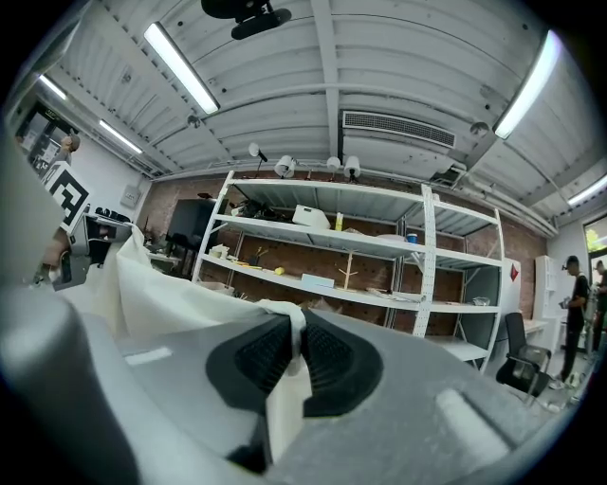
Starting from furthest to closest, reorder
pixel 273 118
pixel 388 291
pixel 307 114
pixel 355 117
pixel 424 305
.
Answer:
1. pixel 273 118
2. pixel 307 114
3. pixel 355 117
4. pixel 388 291
5. pixel 424 305

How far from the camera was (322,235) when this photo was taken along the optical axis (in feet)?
3.408

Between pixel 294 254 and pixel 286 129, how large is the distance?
1.695 meters

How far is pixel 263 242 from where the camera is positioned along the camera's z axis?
6.020ft

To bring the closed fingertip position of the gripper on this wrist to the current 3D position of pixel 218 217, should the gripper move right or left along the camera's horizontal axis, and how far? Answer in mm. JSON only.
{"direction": "left", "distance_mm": 806}

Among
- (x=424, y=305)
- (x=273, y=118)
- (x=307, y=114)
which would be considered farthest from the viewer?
(x=273, y=118)

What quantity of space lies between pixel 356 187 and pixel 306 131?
48.54 inches

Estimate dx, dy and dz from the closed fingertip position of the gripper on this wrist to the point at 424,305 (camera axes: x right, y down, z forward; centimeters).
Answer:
(86.2, 40.3, 64.7)

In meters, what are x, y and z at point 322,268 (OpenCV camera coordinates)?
(0.255, 0.331, 1.602)

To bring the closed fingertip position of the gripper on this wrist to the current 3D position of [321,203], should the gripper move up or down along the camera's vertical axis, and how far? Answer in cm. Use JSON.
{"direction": "up", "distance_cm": 44.7}

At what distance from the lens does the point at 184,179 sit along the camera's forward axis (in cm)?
267.6

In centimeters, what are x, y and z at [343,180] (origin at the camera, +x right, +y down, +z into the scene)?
(59.6, -81.9, 184.9)

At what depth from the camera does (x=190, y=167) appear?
2841mm

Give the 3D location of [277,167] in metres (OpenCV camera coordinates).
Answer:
(-0.241, -0.755, 1.386)

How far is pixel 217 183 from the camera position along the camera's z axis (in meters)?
2.328

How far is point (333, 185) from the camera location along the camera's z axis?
1122 millimetres

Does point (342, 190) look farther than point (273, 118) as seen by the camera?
No

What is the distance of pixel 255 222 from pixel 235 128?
172.5 cm

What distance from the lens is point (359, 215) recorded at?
62.22 inches

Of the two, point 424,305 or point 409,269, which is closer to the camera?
point 424,305

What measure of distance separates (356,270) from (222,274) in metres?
1.767

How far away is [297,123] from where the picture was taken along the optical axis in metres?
1.553

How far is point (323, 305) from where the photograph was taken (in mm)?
1081

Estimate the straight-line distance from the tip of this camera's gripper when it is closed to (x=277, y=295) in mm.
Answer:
1657

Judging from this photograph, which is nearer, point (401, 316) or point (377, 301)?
point (377, 301)

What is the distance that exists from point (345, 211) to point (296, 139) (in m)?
1.290

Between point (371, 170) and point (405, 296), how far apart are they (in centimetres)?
154.5
